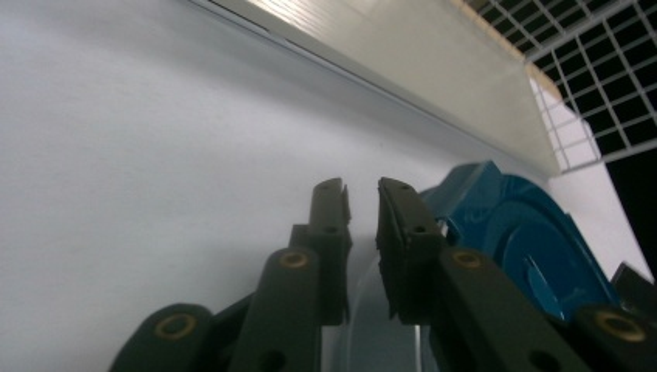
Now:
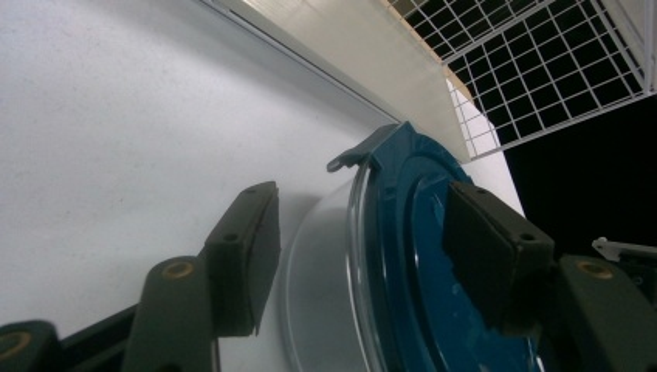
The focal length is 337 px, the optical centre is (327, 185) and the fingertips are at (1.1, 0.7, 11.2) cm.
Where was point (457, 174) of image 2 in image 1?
[559, 220]
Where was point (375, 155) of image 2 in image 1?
[454, 219]
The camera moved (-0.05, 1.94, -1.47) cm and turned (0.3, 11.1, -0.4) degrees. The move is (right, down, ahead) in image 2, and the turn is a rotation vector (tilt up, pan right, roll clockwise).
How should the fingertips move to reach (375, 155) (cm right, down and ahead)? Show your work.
In image 1: (454, 219)
Lens distortion: small
Without the rotation = (454, 219) rotated by (-0.3, -11.1, 0.4) degrees = (384, 220)
Disparity in y = 220 − 155 = 65 px
Pixels from centre = 220 − 185 = 35 px
Depth = (focal length × move down − pixels from centre × move ahead) / disparity = (337 × 1.94 − 35 × (-1.47)) / 65 = (653.78 − (-51.45)) / 65 = 705.23 / 65 = 10.8 cm
Right of the camera = (x − centre x) × depth / focal length = (375 − 327) × 10.8 / 337 = 1.5 cm
Down from the camera = (y − centre y) × depth / focal length = (155 − 185) × 10.8 / 337 = -1.0 cm
From the fingertips = (right, down, depth) − fingertips = (1.5, -1.0, 10.8) − (1.1, 0.7, 11.2) = (0.4, -1.7, -0.4) cm
Between the fingers? maybe
